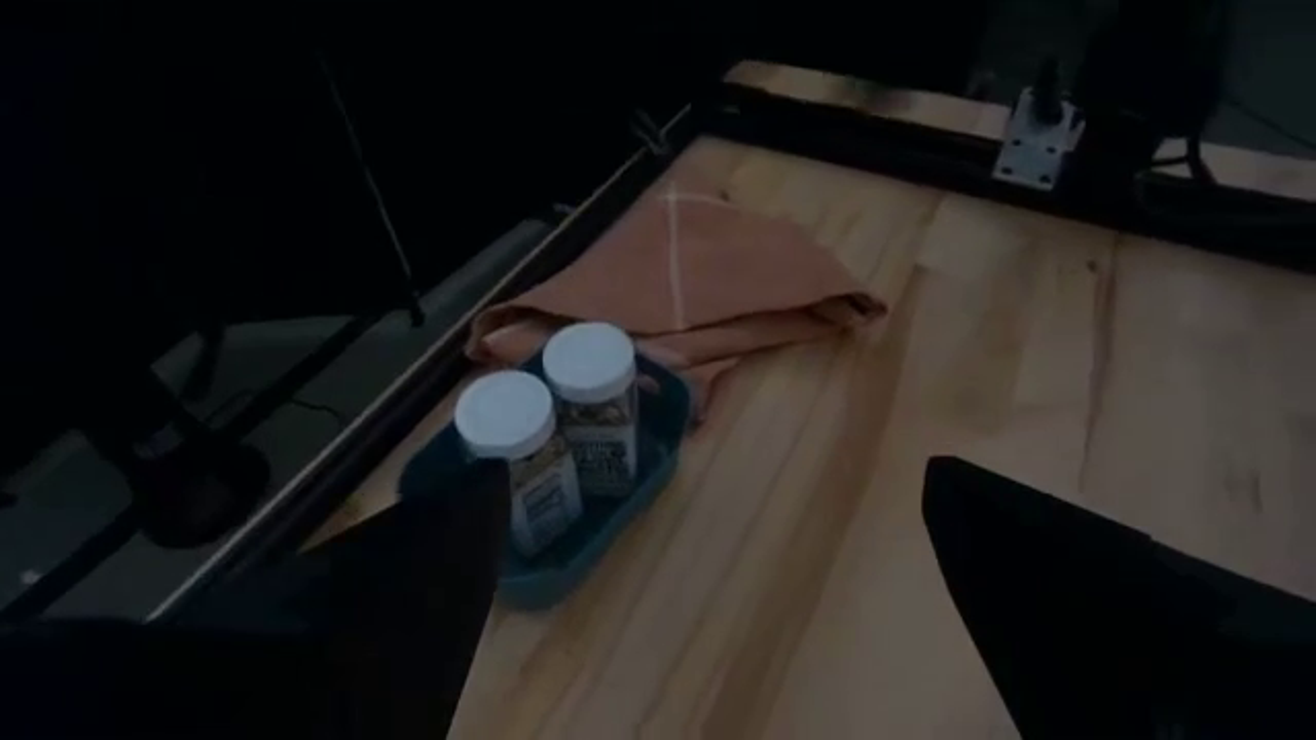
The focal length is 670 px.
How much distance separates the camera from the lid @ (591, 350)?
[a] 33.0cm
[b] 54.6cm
a
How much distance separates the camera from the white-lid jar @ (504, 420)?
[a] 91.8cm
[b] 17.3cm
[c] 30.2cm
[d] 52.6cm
c
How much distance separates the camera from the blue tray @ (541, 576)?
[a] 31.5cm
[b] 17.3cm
a
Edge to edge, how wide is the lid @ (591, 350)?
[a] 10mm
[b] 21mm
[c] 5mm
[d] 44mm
d
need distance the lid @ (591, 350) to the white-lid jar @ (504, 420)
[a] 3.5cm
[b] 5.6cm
b
